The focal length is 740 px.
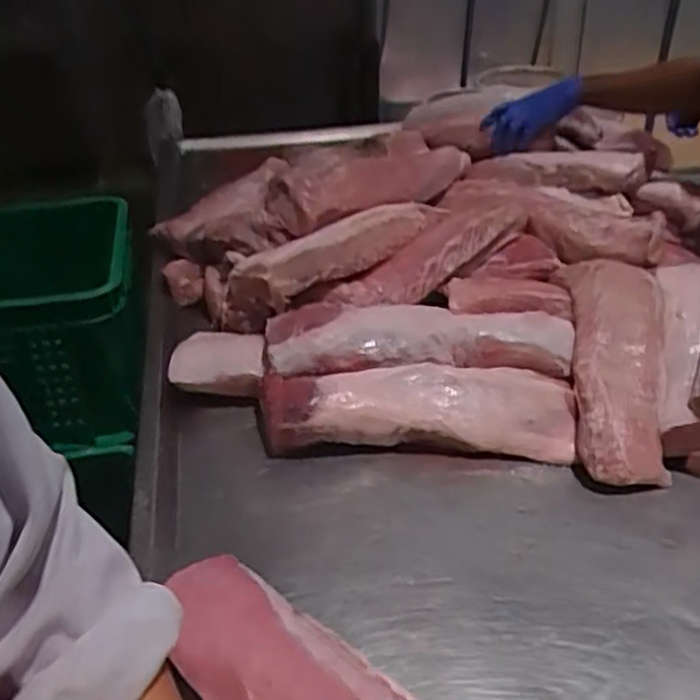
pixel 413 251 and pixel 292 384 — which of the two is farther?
pixel 413 251

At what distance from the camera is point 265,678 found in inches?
24.81

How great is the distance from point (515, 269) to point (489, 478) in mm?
370

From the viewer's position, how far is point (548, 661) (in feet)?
2.34

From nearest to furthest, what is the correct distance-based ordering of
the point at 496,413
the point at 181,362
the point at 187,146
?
the point at 496,413 < the point at 181,362 < the point at 187,146

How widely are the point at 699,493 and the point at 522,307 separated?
0.35 metres

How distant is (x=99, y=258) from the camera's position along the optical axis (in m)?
1.08

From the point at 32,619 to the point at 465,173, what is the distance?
121.8cm

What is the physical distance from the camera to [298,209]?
3.729 ft

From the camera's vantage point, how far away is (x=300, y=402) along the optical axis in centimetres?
95.7

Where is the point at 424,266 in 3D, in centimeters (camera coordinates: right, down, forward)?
(11.5, -13.0, 114.2)

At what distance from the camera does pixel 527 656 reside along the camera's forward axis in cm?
71.9

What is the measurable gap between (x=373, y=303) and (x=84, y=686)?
0.79m

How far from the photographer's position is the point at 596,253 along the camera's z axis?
1.19 metres

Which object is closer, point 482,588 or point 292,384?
point 482,588

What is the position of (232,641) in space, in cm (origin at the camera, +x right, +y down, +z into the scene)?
(-10.6, 26.2, 66.3)

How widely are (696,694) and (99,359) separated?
2.679ft

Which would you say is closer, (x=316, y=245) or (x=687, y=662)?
(x=687, y=662)

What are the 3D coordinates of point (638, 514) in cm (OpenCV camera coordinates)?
(35.3, 20.1, 90.1)

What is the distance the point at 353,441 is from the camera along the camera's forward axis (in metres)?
0.97

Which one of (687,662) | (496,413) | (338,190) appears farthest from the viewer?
(338,190)

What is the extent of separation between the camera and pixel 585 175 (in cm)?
129.4

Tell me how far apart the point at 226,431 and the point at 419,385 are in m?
0.28
